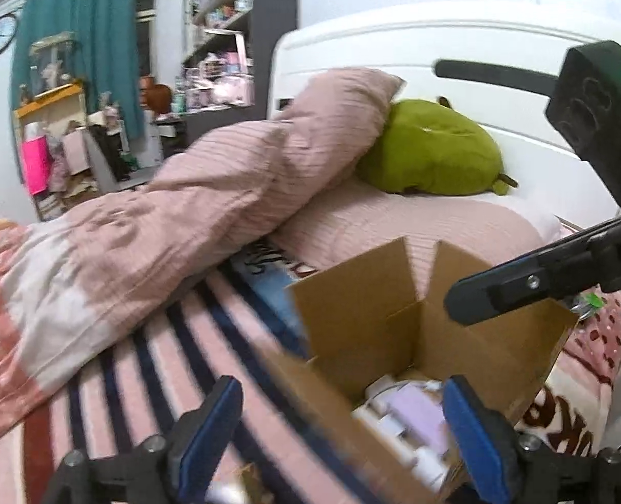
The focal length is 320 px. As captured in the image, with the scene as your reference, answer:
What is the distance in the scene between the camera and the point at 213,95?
4.600 feet

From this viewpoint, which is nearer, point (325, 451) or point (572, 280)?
point (572, 280)

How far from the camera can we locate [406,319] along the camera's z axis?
304 mm

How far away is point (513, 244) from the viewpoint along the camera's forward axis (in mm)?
419

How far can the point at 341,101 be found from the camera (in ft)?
1.807

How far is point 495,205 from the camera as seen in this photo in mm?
508

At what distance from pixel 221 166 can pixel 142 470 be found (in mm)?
484

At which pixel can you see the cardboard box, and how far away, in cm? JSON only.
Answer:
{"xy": [375, 307], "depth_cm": 28.3}

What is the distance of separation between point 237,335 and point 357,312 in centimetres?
23.3

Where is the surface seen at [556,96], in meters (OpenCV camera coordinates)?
(0.144, -0.103, 0.132)

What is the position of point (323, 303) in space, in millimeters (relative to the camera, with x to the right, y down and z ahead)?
(10, 42, 257)

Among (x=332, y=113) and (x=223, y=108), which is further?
(x=223, y=108)

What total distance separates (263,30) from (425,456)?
5.246ft

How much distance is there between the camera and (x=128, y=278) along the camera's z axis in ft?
1.366

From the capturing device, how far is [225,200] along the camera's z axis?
0.488 metres

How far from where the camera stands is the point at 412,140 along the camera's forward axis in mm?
596

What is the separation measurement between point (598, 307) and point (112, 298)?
0.736 m

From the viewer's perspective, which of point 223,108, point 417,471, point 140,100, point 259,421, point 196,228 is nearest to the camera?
point 417,471
